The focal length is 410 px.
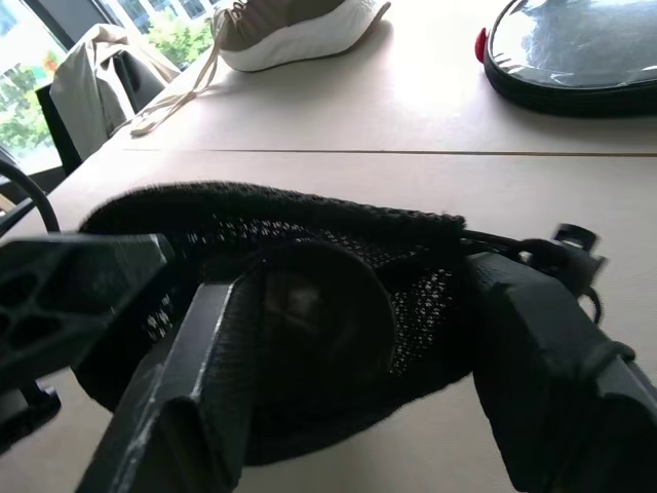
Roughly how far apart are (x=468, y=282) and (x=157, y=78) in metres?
0.905

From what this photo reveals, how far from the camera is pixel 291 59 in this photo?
1.476 ft

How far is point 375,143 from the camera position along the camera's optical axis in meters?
0.285

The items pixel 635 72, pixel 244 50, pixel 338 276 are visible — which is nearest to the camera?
pixel 338 276

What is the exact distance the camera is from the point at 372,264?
0.098 metres

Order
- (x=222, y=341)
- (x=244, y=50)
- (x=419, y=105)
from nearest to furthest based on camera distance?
1. (x=222, y=341)
2. (x=419, y=105)
3. (x=244, y=50)

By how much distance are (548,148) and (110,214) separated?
225 millimetres

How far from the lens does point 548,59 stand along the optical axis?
9.65 inches

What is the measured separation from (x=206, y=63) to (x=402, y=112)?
33.8 centimetres

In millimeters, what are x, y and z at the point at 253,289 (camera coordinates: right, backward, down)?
(-15, -88, 9)

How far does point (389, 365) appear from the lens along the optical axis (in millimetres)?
100

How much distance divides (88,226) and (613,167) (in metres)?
0.228

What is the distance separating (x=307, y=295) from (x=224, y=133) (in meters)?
0.350

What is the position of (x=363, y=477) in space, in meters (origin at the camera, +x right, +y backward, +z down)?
(0.015, -0.143, 0.083)

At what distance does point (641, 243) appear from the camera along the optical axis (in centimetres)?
16.6

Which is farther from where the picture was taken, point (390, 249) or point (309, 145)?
point (309, 145)

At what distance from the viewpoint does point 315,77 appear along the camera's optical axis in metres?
0.411

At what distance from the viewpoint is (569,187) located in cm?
20.1

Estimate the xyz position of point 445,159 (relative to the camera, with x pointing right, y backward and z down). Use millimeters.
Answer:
(75, -248, -53)

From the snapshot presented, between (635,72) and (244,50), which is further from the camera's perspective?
(244,50)

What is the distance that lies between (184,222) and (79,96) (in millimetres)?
864

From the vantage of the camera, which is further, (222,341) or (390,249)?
(390,249)

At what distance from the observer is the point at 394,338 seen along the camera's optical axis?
98mm
